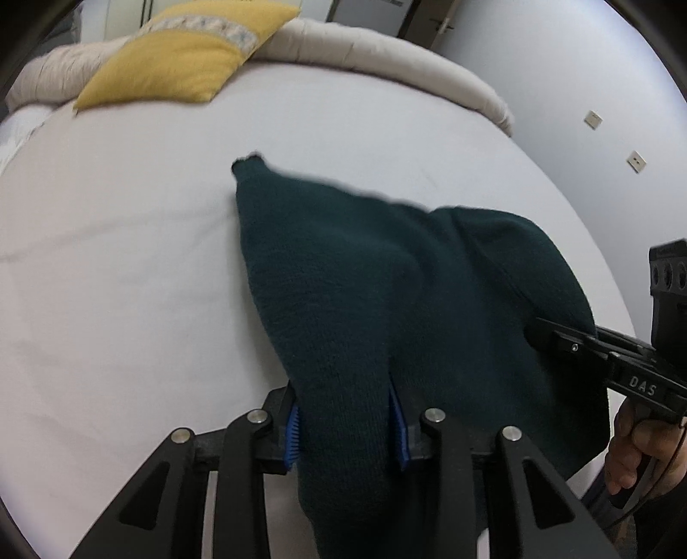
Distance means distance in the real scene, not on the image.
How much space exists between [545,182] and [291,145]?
2.198 ft

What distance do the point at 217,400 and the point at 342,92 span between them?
0.555 meters

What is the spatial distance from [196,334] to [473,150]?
0.547 metres

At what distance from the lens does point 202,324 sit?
147mm

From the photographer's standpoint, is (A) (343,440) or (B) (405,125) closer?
(A) (343,440)

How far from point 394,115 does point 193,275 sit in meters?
0.448

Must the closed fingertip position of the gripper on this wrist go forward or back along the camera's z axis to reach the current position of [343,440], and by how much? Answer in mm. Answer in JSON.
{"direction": "back", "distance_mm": 36}

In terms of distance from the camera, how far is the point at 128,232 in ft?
0.527

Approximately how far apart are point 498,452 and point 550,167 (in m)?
1.614

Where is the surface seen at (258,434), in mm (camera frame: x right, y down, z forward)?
(-27, 44, 72)

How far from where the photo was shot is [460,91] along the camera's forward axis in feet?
1.920

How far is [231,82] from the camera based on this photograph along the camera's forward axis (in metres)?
0.353

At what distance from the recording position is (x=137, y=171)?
0.638 feet

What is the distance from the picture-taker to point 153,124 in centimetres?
24.2

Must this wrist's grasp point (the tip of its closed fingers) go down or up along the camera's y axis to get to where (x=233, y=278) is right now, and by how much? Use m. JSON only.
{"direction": "up", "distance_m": 0.046}

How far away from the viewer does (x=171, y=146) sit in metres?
0.224

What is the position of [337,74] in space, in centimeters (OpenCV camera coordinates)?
(-1.3, -56.3, 49.1)

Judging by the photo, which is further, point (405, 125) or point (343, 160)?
point (405, 125)

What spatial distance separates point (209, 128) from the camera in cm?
25.6

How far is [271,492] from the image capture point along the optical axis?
0.358 ft

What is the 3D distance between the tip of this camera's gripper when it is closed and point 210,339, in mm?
81

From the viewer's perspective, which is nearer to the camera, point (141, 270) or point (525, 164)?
point (141, 270)

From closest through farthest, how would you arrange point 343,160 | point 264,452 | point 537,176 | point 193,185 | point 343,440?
point 264,452
point 343,440
point 193,185
point 343,160
point 537,176

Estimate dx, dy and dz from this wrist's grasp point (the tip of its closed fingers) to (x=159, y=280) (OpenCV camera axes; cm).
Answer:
(-12.8, -4.5, 2.1)

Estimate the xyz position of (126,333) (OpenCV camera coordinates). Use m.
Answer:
(-0.142, 0.025, 0.127)

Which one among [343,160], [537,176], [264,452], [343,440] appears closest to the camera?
[264,452]

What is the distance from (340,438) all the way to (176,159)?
0.980 ft
